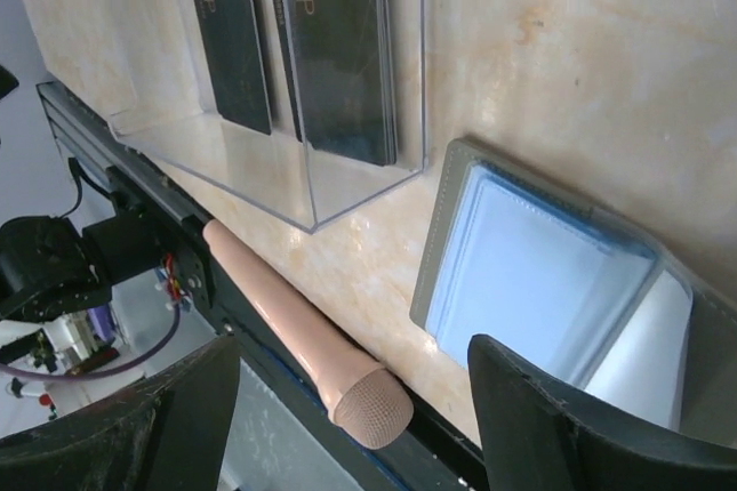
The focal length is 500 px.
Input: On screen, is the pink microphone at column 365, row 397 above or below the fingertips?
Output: Below.
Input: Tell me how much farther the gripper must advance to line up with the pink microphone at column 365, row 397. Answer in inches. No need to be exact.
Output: 2 in.
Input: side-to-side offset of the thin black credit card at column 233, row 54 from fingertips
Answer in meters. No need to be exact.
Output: 0.07 m to the left.
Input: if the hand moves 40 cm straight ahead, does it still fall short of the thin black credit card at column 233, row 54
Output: Nope.
